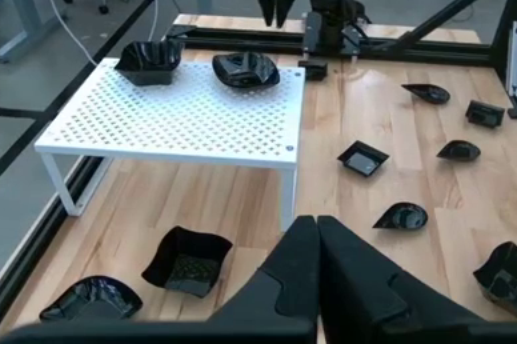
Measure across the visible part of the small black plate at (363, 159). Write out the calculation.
Physical span: about 5.9 cm
Edges: (345, 150), (378, 166)
Apparent span = sqrt((378 - 345)^2 + (166 - 150)^2) = 37 px
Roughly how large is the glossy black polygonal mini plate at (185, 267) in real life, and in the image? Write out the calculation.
Physical span: about 8.2 cm
Edges: (158, 248), (219, 274)
Apparent span = sqrt((219 - 158)^2 + (274 - 248)^2) = 66 px
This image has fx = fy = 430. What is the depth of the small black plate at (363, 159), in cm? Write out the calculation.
Depth = focal length * physical span / apparent span = 430 * 5.9 / 37 = 68.6 cm
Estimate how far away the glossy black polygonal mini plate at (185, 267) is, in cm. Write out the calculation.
Depth = focal length * physical span / apparent span = 430 * 8.2 / 66 = 53.4 cm
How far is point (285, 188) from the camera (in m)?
0.543
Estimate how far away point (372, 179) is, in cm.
68.2
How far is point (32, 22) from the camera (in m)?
2.636
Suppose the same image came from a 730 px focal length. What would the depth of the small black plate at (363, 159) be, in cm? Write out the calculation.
Depth = focal length * physical span / apparent span = 730 * 5.9 / 37 = 116.4 cm
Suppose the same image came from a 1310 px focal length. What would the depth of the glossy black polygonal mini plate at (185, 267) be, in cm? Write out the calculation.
Depth = focal length * physical span / apparent span = 1310 * 8.2 / 66 = 162.8 cm
